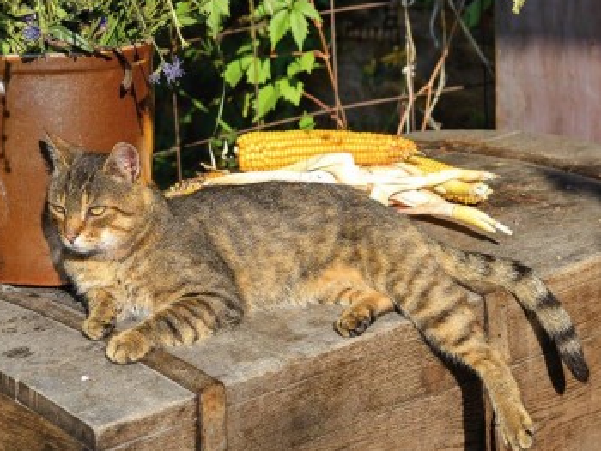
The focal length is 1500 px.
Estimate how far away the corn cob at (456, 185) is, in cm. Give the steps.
Endpoints: (406, 165), (492, 190)
Real span ≈ 19.3 cm
Span in pixels = √((492 − 406)² + (190 − 165)²) = 90 px
Distance = focal length × real span ÷ span in pixels = 1500 × 19.3 ÷ 90 = 321.7 cm
